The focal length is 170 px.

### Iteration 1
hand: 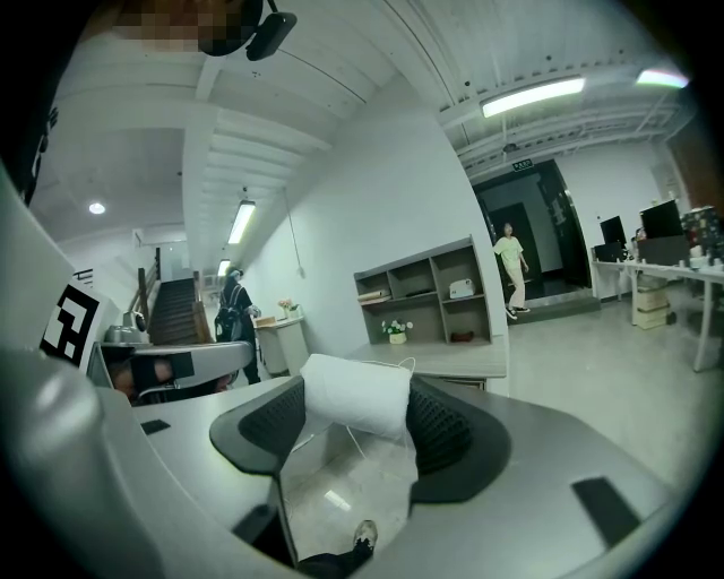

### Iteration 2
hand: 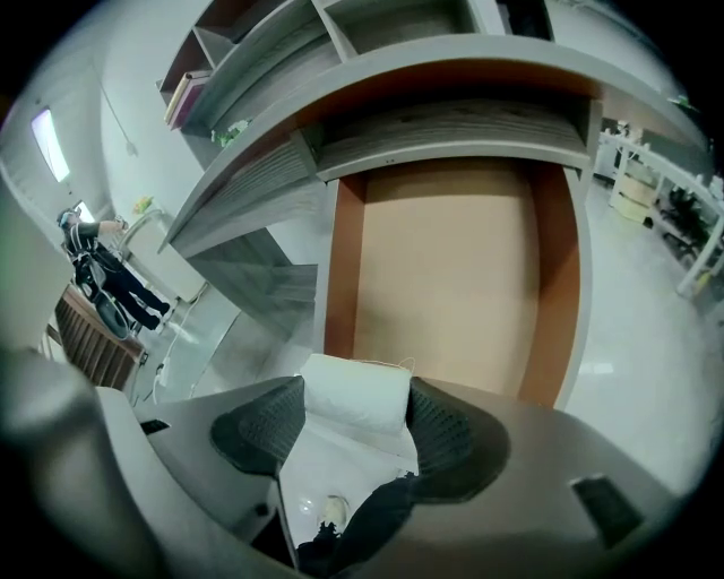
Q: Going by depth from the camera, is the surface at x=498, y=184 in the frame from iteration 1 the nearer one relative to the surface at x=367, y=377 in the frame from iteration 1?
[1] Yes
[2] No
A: [2] No
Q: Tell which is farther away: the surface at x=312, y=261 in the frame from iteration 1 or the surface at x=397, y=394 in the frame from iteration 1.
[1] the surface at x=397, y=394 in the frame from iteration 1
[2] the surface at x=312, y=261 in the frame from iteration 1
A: [2] the surface at x=312, y=261 in the frame from iteration 1
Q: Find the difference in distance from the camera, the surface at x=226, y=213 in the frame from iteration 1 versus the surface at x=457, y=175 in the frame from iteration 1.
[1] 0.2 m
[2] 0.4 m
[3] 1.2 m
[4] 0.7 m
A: [3] 1.2 m
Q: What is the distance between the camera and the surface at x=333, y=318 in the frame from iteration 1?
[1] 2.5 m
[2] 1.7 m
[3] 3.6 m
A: [2] 1.7 m
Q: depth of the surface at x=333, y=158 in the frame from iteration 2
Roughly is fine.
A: 0.1 m
